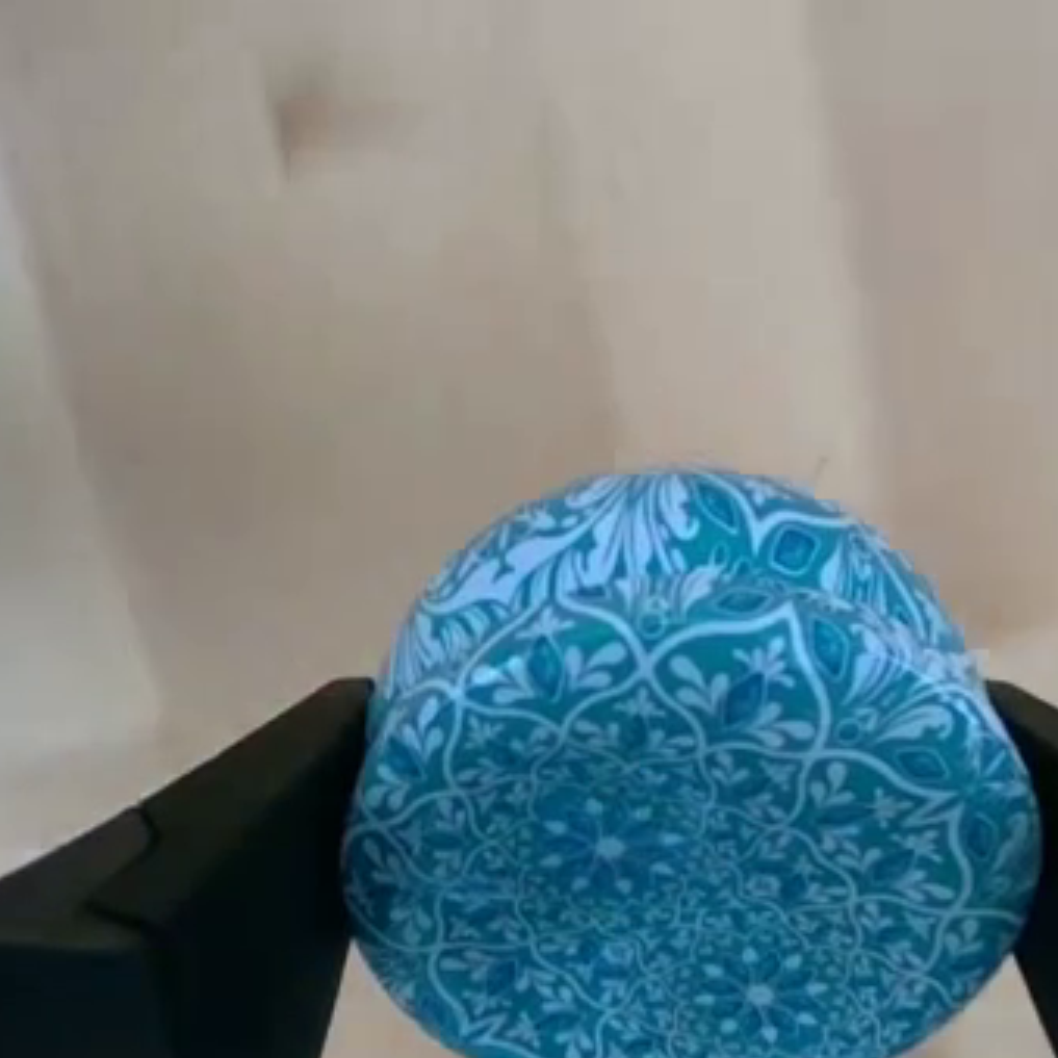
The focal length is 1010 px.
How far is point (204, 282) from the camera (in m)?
0.173
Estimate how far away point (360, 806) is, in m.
0.082
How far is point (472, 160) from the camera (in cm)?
17.2
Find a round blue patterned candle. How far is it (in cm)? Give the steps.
Pixel: (691, 859)
Opposite edges: (360, 791), (1028, 791)
Size in the image = 1028 - 360 = 668 px
Physical size ≈ 5.4 cm
Distance = focal length · physical size / size in the image = 1010 · 5.4 / 668 = 8.2 cm
